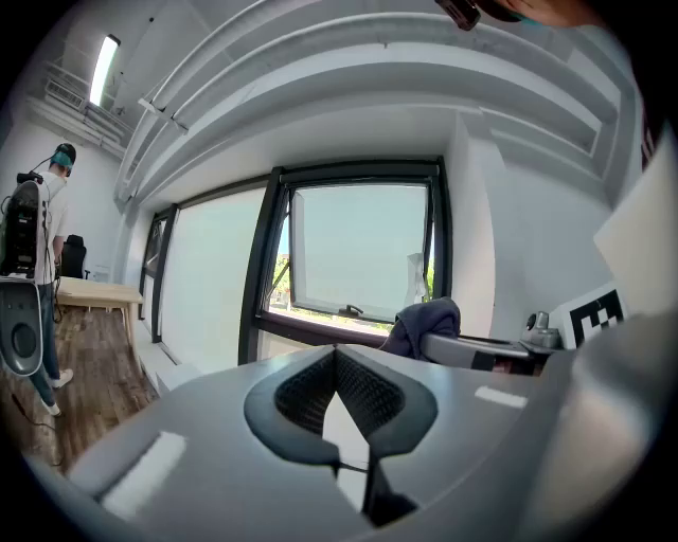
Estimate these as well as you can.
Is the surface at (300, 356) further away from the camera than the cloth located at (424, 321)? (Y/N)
N.
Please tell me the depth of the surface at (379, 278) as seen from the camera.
~35.5 inches.
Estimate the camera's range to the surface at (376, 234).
~34.1 inches.
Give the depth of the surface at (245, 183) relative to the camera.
~38.7 inches.
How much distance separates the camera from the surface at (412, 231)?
~31.7 inches.
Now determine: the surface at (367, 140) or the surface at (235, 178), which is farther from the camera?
The surface at (235, 178).
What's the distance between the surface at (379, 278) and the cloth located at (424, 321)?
~30.7 inches.
